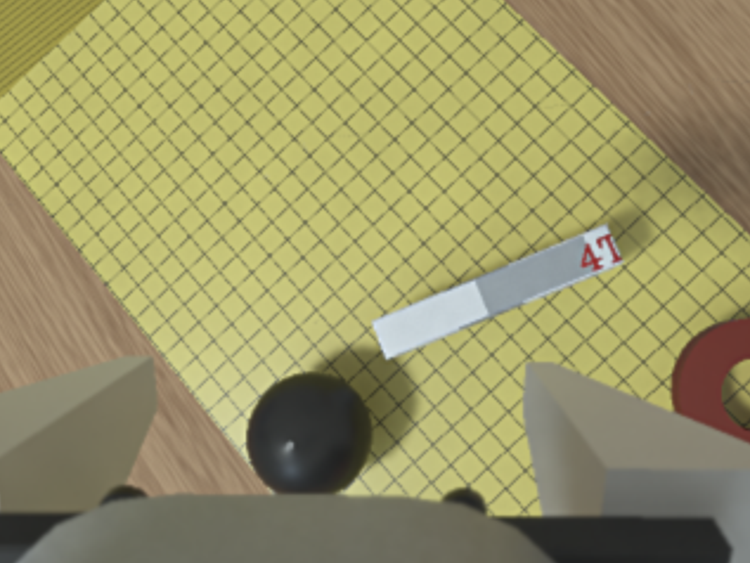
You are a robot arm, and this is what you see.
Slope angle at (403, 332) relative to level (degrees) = 1
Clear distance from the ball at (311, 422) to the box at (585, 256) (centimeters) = 2.2
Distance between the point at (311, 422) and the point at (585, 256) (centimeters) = 13.6
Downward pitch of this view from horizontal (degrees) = 78
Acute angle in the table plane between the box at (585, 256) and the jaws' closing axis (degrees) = 23
